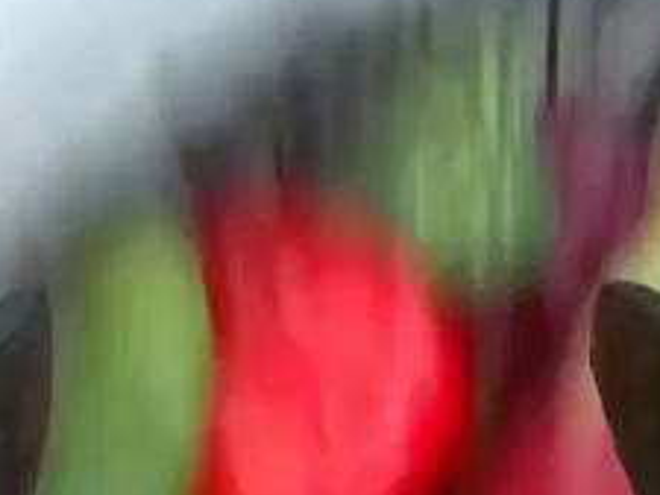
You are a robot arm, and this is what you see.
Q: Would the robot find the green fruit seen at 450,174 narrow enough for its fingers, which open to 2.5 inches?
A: yes
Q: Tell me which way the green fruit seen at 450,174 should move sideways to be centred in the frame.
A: left
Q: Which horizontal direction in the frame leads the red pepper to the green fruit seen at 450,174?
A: right
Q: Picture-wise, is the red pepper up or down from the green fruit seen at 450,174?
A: down
